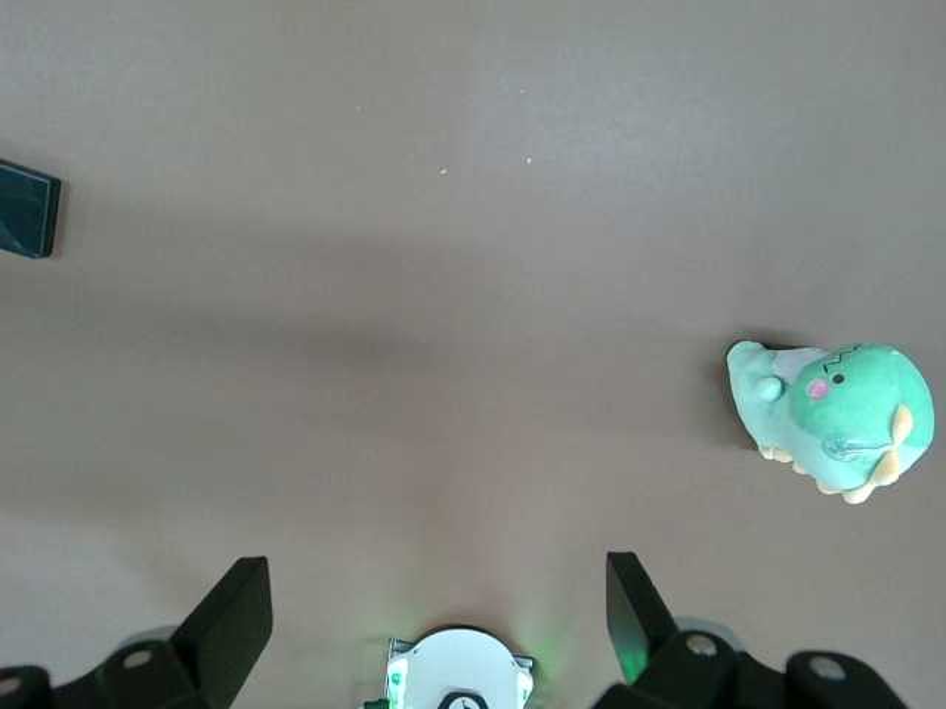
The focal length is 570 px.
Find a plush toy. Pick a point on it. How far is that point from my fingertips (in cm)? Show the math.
Where the fingertips would meet: at (438, 564), depth ≈ 16.4 cm
Plush toy: at (846, 414), depth ≈ 45.2 cm
Ahead = object depth - fingertip depth = 45.2 - 16.4 = 28.8 cm
Right of the fingertips ≈ 30.6 cm
Down from the fingertips ≈ -1.4 cm
Straight-line distance = sqrt(ahead^2 + right^2 + down^2) = sqrt(28.8^2 + 30.6^2 + (-1.4)^2) = 42.0 cm
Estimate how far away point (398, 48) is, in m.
0.523
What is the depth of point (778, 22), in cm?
51.4
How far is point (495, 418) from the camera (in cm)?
63.7
